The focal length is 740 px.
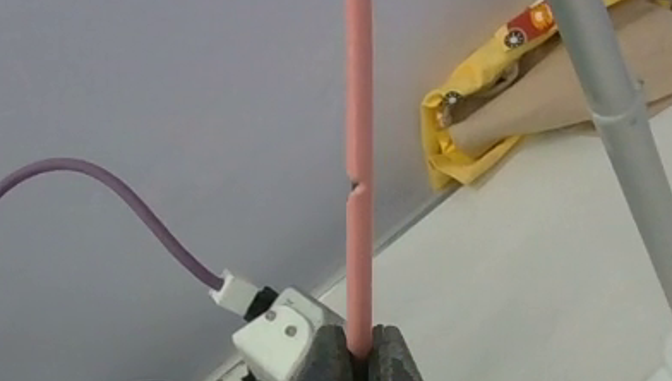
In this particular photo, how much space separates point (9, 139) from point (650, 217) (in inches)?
20.51

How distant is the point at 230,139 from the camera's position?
0.731m

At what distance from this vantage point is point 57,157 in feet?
2.210

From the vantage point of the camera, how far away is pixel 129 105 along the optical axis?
679mm

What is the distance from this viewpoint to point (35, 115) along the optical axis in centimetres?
65.0

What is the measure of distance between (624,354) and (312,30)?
0.401 metres

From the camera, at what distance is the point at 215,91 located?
2.304ft

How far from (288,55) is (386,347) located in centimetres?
61.4

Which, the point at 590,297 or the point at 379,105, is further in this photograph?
the point at 379,105

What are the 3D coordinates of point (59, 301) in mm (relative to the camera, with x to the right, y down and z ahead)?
(-273, 111, 739)

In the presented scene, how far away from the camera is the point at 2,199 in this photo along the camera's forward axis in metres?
0.671

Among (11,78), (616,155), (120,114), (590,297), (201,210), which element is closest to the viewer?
(616,155)

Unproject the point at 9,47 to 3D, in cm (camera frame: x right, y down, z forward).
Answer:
(-26.2, -11.4, 61.9)

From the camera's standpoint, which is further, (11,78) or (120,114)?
(120,114)

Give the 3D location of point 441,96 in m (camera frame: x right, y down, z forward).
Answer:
(0.107, -0.092, 0.749)

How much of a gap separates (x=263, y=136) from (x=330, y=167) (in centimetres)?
8.5

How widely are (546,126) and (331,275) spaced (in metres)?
0.294

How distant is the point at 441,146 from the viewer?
0.796 meters

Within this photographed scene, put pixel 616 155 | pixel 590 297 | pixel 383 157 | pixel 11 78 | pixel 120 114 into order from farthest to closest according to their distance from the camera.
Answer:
pixel 383 157 > pixel 120 114 > pixel 11 78 > pixel 590 297 > pixel 616 155

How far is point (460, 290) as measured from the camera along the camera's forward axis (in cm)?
66.9

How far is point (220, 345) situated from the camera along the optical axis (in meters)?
0.840

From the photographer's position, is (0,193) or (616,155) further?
(0,193)

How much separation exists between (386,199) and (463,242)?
0.498ft
